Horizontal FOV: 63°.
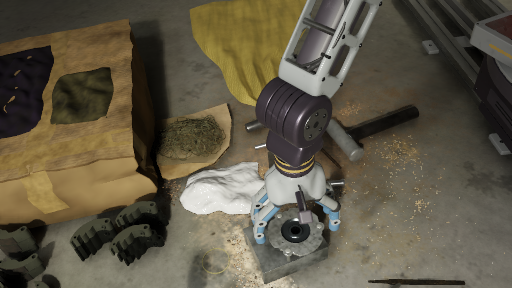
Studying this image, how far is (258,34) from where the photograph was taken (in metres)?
1.37

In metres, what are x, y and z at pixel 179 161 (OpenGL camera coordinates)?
(-0.177, -0.041, -0.976)

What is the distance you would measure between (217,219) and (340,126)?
1.191 feet

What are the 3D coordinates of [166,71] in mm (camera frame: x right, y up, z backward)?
(-271, 220, -1277)

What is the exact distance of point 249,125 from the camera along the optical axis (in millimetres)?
1027

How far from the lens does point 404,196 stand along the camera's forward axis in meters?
0.87

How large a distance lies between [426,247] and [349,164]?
24.3 cm

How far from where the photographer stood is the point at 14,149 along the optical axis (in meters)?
0.84

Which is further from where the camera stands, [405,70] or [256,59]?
[256,59]

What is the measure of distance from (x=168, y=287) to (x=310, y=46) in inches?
20.04

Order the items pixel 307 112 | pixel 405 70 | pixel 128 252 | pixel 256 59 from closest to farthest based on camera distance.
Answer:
pixel 307 112 < pixel 128 252 < pixel 405 70 < pixel 256 59

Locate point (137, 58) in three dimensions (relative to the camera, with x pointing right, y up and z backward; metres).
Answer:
(-0.327, 0.236, -1.162)

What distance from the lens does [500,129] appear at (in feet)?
3.00

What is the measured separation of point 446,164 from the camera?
919mm

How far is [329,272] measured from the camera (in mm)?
760

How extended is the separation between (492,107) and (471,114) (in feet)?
0.41

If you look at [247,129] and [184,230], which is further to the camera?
[247,129]

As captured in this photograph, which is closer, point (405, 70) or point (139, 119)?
point (139, 119)

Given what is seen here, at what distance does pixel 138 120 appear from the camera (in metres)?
0.92

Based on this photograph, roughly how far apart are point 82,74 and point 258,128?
17.28 inches

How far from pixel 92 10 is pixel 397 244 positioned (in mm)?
1415

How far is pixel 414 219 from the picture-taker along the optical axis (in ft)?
2.71

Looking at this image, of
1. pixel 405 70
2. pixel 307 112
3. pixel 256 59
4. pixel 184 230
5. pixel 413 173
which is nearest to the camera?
pixel 307 112
